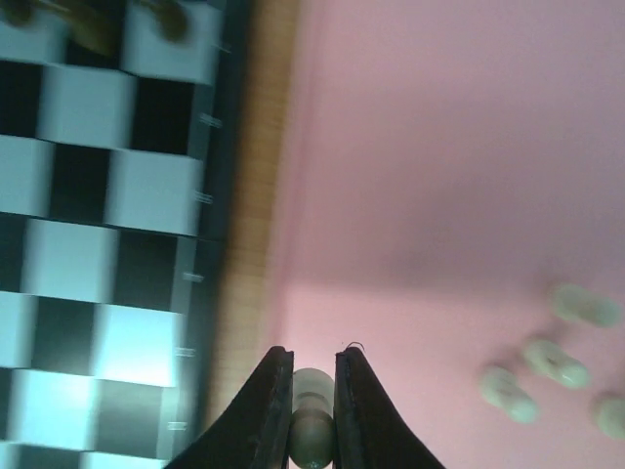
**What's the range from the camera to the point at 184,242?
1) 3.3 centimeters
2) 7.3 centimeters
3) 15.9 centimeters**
3)

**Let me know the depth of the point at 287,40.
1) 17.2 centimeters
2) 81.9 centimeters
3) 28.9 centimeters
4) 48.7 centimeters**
1)

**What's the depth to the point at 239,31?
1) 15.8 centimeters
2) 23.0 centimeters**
1)

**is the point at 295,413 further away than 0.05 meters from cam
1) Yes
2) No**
1)

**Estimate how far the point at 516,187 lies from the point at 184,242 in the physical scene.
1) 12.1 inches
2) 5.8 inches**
2)

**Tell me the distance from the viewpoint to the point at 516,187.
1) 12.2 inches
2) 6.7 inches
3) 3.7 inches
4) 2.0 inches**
2)

